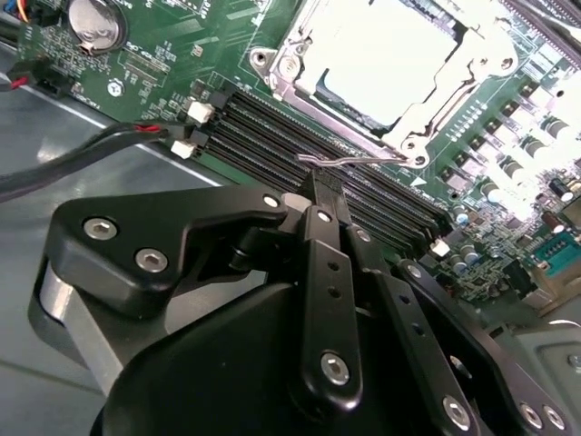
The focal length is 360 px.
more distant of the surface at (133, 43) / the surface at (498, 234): surface at (498, 234)
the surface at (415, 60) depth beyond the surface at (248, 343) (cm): 7.9
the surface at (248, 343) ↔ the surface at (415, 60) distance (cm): 13.5
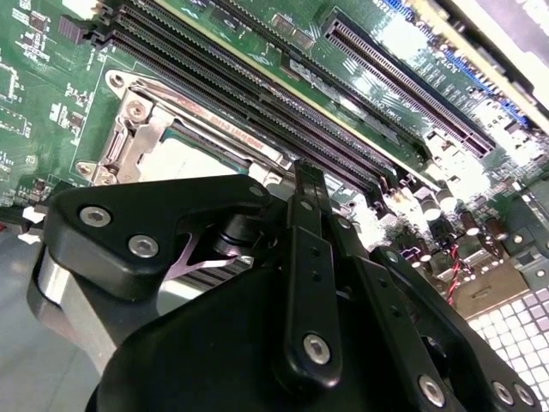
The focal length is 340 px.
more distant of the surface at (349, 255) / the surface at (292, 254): surface at (349, 255)
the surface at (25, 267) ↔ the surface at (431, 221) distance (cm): 22.1
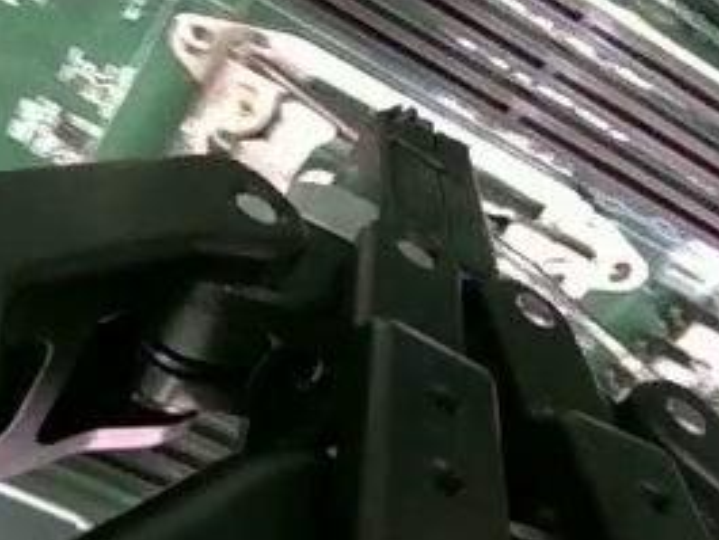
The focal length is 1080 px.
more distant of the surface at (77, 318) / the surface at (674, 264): surface at (674, 264)
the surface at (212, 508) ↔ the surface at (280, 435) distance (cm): 2.5
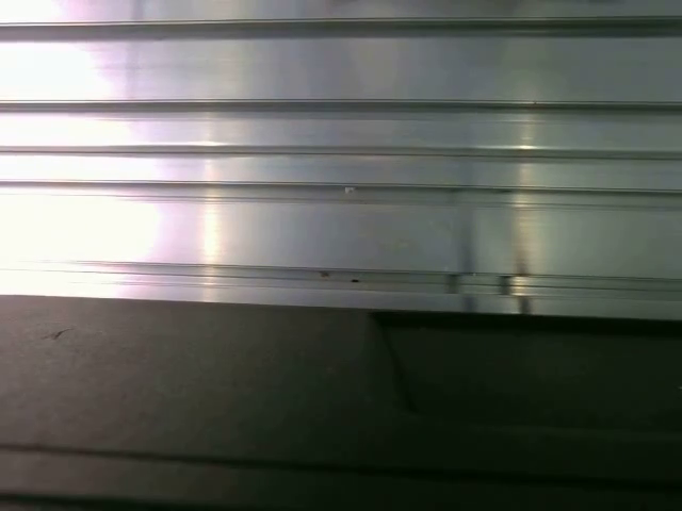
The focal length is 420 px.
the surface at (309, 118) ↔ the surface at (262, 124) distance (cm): 2.2
